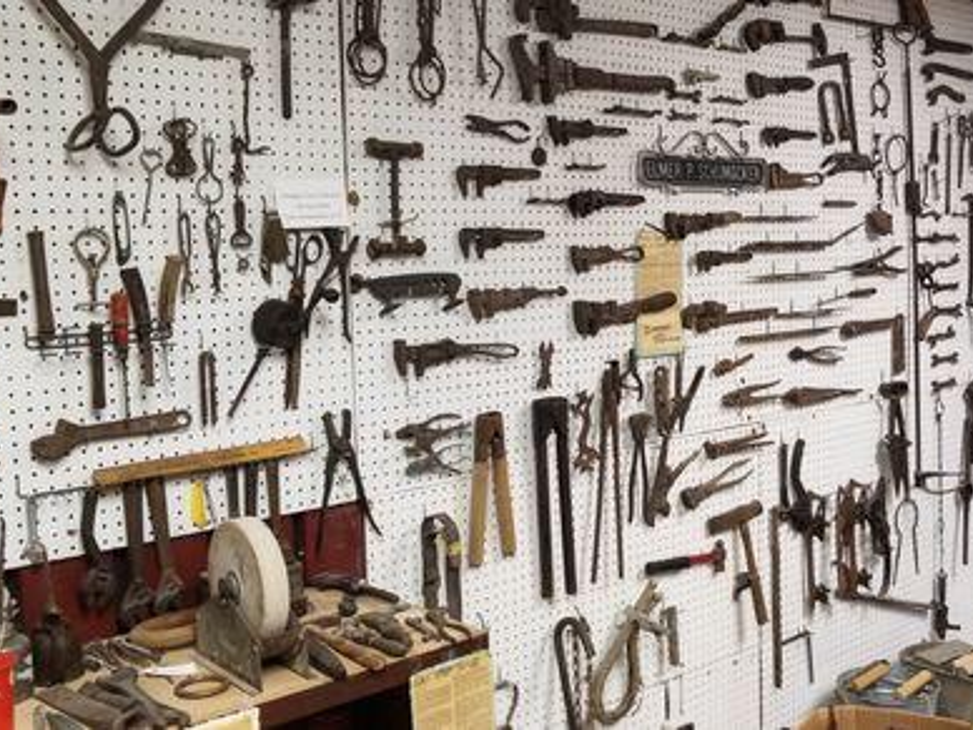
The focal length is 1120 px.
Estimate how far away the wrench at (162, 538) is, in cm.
239.8
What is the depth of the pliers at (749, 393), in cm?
375.1
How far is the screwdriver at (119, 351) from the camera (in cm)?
233.0
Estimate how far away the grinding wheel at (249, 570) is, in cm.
210.7
